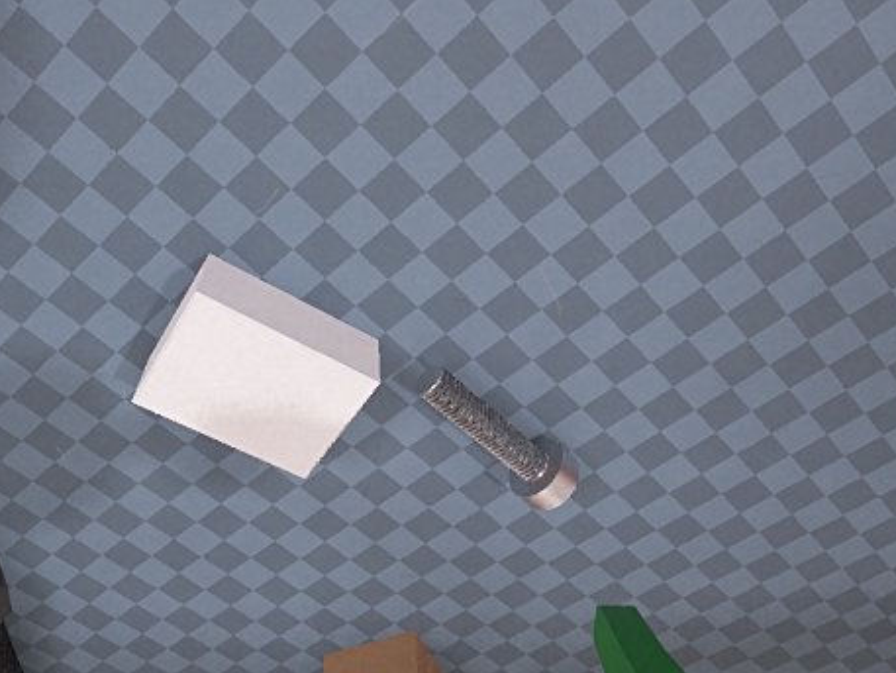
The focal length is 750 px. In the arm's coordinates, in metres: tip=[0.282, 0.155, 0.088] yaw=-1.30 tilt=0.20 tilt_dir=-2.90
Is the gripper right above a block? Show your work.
Block: pixel (259, 369)
Where the gripper would land: (300, 345)
Gap right in the image ~ -0.008 m
Gap up in the image ~ -0.005 m
Image right, in the arm's axes = (cos(yaw), sin(yaw)) = (cos(-1.30), sin(-1.30)) = (0.267, -0.964)
Image up, in the arm's axes = (-sin(yaw), cos(yaw)) = (0.964, 0.267)
Move = gap right * image right + gap up * image up = -0.008 * (0.267, -0.964) + (-0.005) * (0.964, 0.267) = (-0.007, 0.006) m
Target = tip + move = (0.282, 0.155) + (-0.007, 0.006) = (0.275, 0.161) m
Distance to move = sqrt((-0.007)**2 + 0.006**2) = 0.009 m
Lined up (within 0.02 m)? 0.009 < 0.02, so yes
